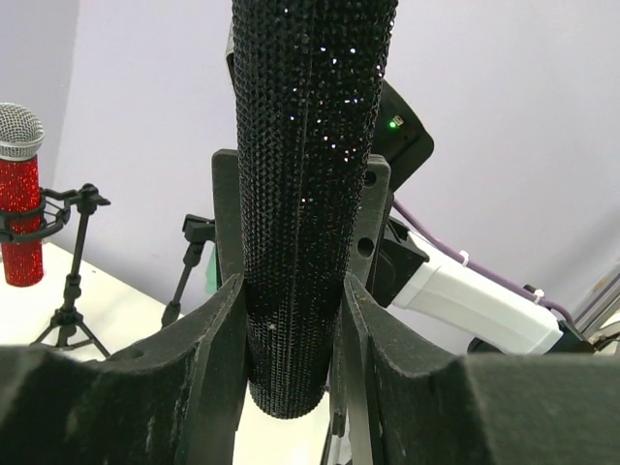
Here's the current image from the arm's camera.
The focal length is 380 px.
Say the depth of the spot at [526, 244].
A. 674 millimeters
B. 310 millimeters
A
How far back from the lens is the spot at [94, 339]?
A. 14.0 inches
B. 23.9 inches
B
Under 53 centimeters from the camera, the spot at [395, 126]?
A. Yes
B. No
A
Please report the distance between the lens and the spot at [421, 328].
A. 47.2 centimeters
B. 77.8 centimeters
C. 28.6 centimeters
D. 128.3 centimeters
B
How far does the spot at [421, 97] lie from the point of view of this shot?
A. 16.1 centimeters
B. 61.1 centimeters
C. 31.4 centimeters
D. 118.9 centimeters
B
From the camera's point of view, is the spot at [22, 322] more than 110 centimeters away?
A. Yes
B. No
B
